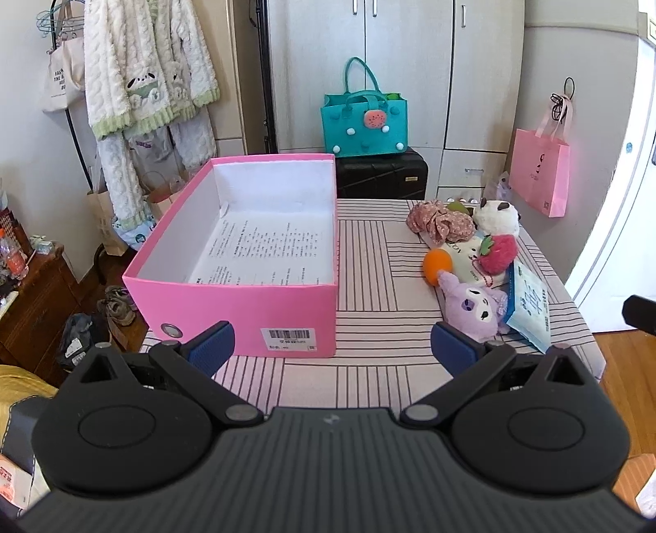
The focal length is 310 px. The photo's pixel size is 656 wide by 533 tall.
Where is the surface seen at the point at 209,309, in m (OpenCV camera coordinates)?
(-0.108, 0.050, 0.254)

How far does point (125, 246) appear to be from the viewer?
1.233 m

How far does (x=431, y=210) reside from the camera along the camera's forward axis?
431 mm

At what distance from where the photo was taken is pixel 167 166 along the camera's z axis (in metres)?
1.320

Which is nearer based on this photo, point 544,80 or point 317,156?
point 317,156

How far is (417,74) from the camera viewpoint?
1.005m

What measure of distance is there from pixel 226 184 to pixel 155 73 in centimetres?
65.1

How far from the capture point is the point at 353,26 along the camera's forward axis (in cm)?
88.8

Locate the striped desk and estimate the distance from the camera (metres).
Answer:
[369,295], 0.378 metres

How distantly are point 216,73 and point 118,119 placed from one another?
0.565 meters

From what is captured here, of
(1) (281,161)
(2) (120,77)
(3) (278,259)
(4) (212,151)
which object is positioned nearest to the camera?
(3) (278,259)

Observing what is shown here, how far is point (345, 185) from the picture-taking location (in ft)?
3.461

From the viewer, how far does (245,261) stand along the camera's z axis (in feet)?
1.385

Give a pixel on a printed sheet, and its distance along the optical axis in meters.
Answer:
[266, 254], 0.432 meters

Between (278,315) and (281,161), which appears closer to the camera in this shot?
(278,315)

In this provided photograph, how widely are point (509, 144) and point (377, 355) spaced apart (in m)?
1.324

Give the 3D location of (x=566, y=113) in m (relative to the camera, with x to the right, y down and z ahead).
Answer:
(0.807, -0.478, 0.731)

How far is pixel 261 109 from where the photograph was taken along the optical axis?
1.338 metres

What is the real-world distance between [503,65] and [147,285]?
1402 millimetres
